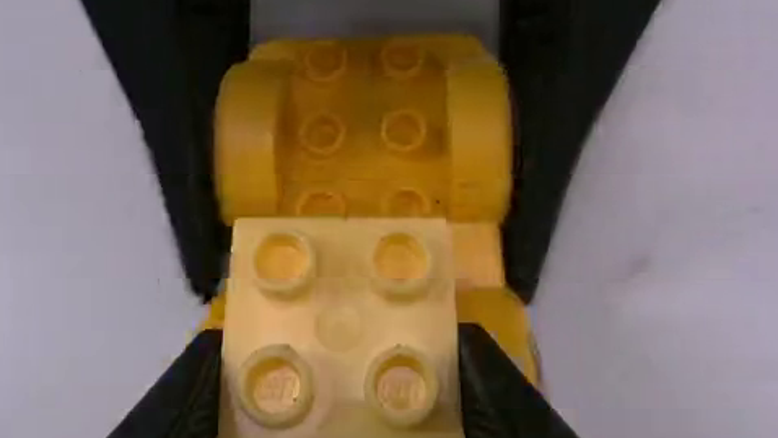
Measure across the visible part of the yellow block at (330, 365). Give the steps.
True size: about 2.9 cm
Opposite edges: (223, 365), (456, 365)
Size in pixels = 456 - 223 = 233 px
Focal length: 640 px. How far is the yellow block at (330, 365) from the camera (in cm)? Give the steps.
Depth = focal length * true size / size in pixels = 640 * 2.9 / 233 = 8.0 cm
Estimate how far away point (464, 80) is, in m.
0.106
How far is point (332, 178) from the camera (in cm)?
10.9
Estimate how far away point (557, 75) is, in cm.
10.3
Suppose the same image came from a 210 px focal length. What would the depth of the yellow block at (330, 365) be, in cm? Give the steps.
Depth = focal length * true size / size in pixels = 210 * 2.9 / 233 = 2.6 cm
